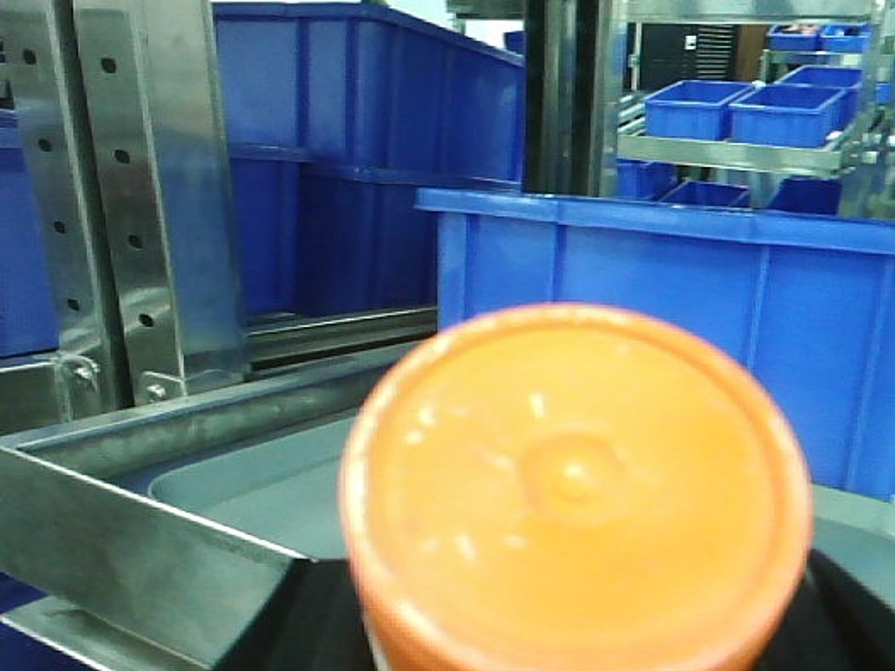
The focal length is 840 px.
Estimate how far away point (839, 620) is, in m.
0.097
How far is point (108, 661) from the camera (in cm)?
40.8
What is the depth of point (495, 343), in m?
0.099
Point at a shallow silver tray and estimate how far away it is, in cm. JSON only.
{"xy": [256, 486], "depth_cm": 45.8}
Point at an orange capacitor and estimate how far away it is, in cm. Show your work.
Location: (575, 494)
Edges: (349, 560), (805, 560)
Span in pixels = 805 − 349 = 456 px
True span ≈ 4.5 cm
Depth = focal length × true span ÷ span in pixels = 840 × 4.5 ÷ 456 = 8.3 cm
